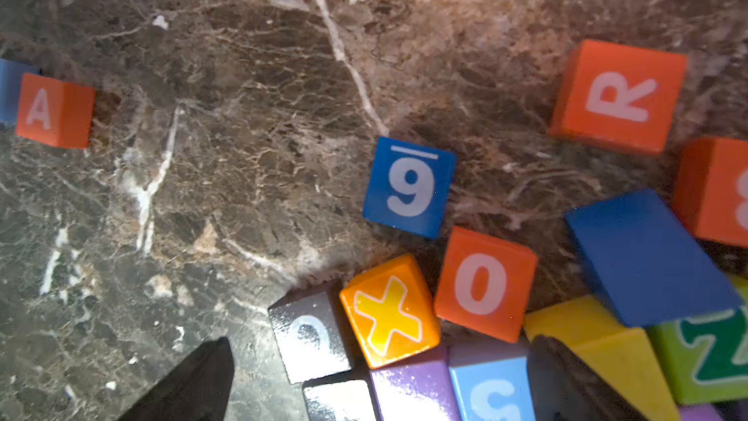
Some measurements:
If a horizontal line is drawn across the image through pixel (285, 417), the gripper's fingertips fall above it.
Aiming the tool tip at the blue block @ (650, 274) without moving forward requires 0.082 meters to the right and 0.017 meters up.
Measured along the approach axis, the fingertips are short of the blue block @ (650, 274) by 0.014 meters.
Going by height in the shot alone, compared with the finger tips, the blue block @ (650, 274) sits higher.
